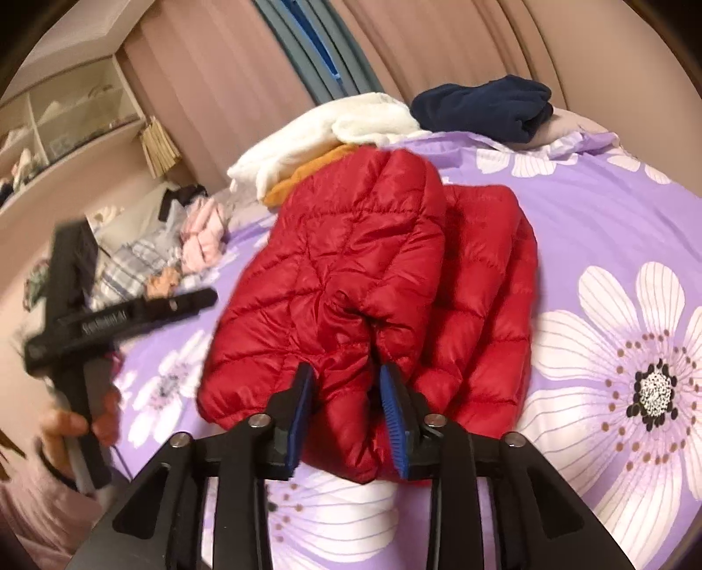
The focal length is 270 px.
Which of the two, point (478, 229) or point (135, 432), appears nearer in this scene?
point (478, 229)

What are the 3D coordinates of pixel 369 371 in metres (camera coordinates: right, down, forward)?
(0.008, 0.031, 0.116)

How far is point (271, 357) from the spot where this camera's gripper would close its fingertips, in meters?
0.041

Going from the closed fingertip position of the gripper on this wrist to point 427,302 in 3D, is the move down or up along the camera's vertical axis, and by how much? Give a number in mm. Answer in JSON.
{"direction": "up", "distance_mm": 36}

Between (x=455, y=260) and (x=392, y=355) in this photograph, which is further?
(x=455, y=260)

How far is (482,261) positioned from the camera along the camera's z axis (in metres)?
0.149

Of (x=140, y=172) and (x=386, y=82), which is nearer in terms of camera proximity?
(x=386, y=82)

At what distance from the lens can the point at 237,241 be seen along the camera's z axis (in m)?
0.811

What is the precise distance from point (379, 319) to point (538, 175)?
0.415m

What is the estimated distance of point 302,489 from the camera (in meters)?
0.165

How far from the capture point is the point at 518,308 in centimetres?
14.2

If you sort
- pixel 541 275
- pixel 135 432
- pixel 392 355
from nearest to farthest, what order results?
1. pixel 392 355
2. pixel 541 275
3. pixel 135 432

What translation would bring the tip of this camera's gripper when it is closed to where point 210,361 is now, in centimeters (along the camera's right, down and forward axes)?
(-8.1, -0.2, 0.9)

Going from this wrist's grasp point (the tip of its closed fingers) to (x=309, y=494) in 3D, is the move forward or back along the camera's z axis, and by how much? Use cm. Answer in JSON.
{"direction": "forward", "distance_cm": 3.0}

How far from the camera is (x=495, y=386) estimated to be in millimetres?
119

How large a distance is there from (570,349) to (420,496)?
14.5 centimetres

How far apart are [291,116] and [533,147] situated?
4.158ft

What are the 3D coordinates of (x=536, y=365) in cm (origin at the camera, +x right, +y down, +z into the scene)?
(13.2, 4.6, 15.6)

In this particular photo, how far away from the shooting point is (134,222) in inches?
44.52

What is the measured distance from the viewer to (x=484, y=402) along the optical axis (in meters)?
0.119

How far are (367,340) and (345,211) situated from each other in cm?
7.9

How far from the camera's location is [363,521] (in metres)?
0.130

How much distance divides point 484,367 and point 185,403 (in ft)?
1.220

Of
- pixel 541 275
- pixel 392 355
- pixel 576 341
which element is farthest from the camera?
pixel 541 275

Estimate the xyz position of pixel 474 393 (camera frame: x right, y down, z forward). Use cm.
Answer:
(6.3, 4.7, 12.3)

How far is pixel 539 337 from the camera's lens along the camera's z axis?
16.9 centimetres

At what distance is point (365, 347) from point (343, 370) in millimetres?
14
